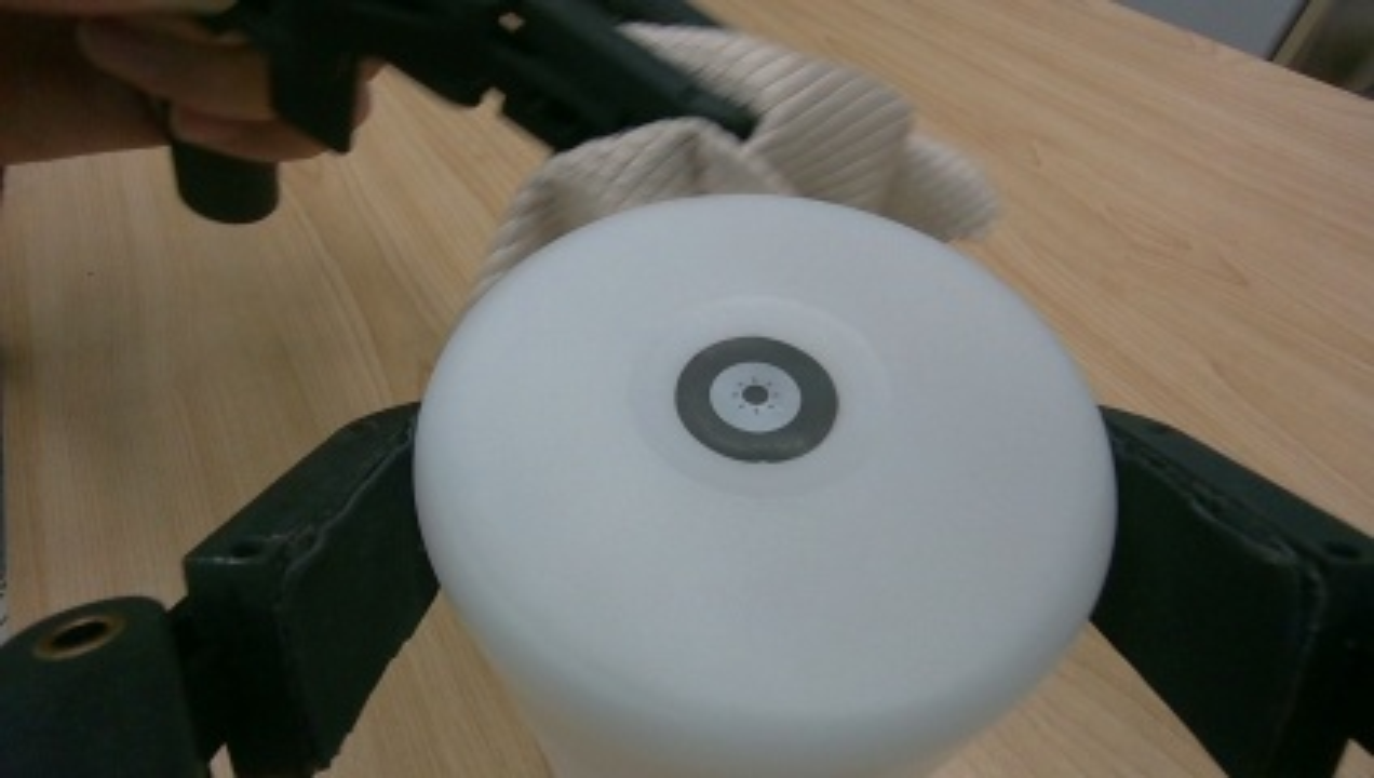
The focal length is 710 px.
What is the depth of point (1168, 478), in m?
0.070
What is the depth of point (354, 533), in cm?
6.7
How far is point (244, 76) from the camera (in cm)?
13.5
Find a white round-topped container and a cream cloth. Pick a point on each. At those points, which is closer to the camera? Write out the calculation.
White round-topped container: pixel (766, 494), depth ≈ 6.5 cm
Cream cloth: pixel (831, 150), depth ≈ 12.1 cm
Comparison: 6.5 < 12.1
Closer to the camera: white round-topped container
